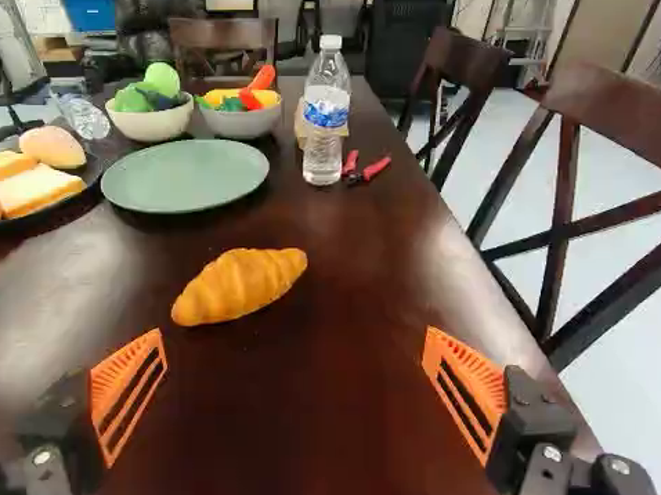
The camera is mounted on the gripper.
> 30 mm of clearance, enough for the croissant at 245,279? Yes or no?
no
